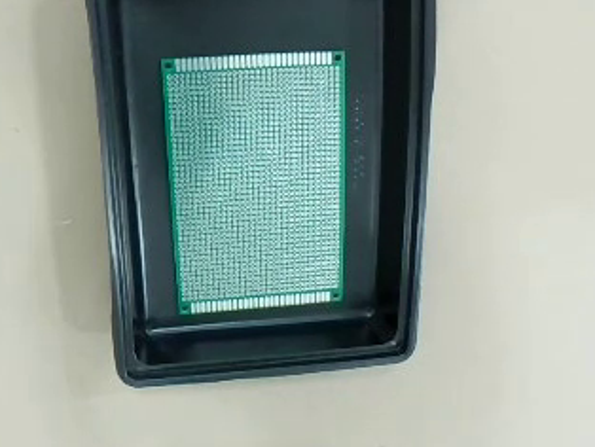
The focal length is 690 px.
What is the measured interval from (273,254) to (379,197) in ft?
0.183

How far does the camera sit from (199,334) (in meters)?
0.317

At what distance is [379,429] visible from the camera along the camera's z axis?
0.367m

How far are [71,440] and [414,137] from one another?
0.229m

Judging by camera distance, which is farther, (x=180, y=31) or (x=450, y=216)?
(x=450, y=216)

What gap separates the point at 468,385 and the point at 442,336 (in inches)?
1.57

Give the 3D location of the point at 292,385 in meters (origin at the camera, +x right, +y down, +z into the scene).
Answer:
(-0.001, 0.083, 0.346)

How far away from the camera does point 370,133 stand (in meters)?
0.307

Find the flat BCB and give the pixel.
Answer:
(256, 186)

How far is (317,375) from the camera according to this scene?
34.7cm

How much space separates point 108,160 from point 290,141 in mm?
84

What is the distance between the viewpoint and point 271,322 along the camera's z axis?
32.6 cm

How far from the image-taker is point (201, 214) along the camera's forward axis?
0.303 metres

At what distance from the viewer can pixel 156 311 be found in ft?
1.026

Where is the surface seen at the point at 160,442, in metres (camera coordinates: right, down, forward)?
(-0.070, 0.115, 0.341)

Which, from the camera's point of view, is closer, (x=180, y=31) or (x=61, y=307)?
(x=180, y=31)

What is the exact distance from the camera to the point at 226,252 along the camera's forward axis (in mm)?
311

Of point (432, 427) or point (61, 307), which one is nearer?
point (61, 307)
